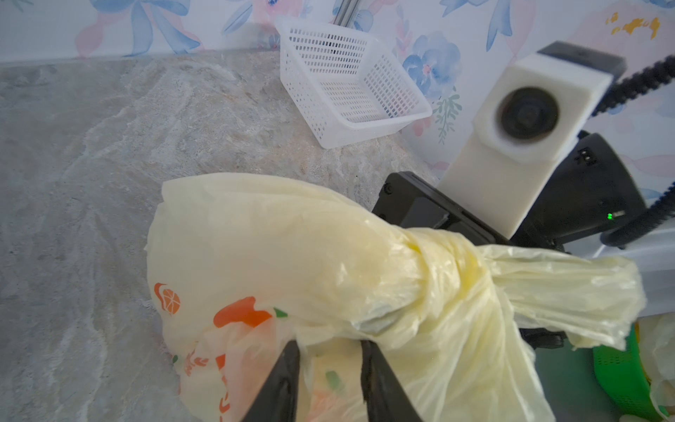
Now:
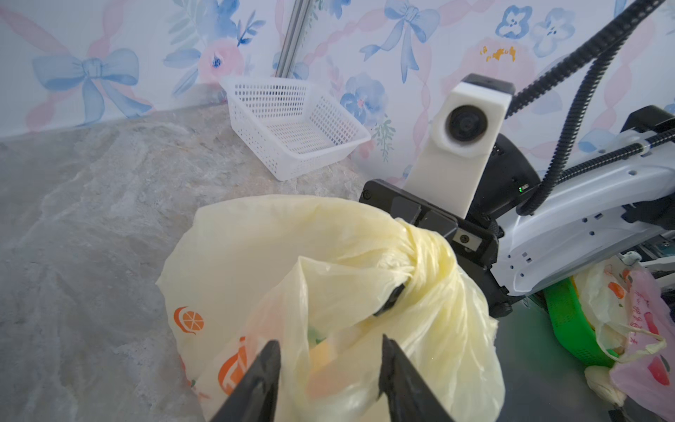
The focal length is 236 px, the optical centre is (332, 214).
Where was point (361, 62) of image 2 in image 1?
[439, 17]
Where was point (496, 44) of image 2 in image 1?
[633, 12]
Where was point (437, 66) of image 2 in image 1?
[538, 34]
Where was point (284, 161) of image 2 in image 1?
[333, 128]
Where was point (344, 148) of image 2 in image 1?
[398, 123]
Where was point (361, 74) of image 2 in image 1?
[436, 33]
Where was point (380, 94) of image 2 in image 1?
[453, 61]
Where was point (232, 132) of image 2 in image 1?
[280, 85]
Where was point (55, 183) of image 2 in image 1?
[100, 116]
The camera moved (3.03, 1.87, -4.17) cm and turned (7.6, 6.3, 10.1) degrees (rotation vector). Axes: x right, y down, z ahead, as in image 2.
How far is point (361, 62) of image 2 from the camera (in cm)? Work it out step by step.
Same point in image 1: (439, 17)
Lens distortion: small, but non-square pixels can throw off triangulation
Depth: about 68.6 cm
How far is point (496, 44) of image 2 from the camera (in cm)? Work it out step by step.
Same point in image 1: (633, 12)
Lens distortion: small, but non-square pixels can throw off triangulation
Depth: about 54.6 cm
